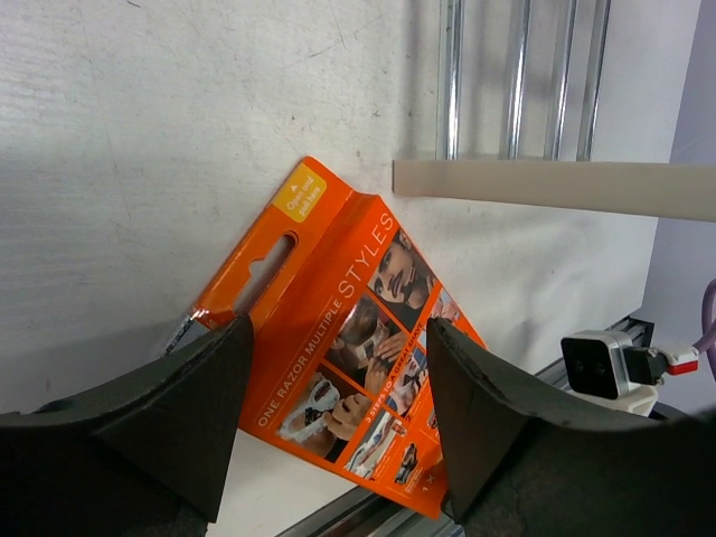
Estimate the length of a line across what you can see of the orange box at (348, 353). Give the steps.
Real span ≈ 9.6 cm
Endpoints: (290, 452), (413, 244)
Span in pixels = √((413 - 290)² + (452 - 244)²) = 242 px
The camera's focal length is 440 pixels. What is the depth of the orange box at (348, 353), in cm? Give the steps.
Distance from the camera = focal length · real span / span in pixels = 440 · 9.6 / 242 = 17.5 cm
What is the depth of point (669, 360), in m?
0.282
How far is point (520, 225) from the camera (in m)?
0.318
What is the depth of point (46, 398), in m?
0.124
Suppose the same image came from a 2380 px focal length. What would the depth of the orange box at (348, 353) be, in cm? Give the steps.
Distance from the camera = focal length · real span / span in pixels = 2380 · 9.6 / 242 = 94.4 cm
